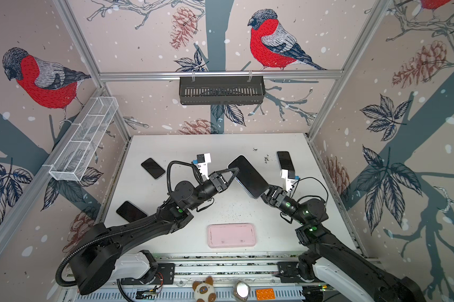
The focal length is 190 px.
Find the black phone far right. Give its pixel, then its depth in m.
(285, 162), 1.111 m
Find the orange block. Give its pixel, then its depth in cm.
(265, 293), 69.3 cm
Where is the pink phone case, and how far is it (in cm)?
(226, 235), 81.8 cm
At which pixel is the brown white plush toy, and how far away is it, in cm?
(205, 295), 67.4 cm
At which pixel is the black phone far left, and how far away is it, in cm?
(152, 166), 109.4 cm
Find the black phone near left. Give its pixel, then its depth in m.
(129, 209), 0.930 m
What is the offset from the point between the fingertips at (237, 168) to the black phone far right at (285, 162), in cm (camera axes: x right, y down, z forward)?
34.5, 0.1, 45.6
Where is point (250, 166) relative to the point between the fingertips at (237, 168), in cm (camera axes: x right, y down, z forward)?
4.5, -0.8, 0.3
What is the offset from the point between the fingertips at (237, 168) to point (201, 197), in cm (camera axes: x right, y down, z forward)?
-12.2, 9.1, -3.4
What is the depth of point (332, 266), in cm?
59.8
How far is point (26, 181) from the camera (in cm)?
60.4
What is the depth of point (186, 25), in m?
0.833
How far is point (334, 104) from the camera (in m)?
1.066
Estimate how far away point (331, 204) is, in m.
0.943
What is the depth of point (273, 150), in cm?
117.7
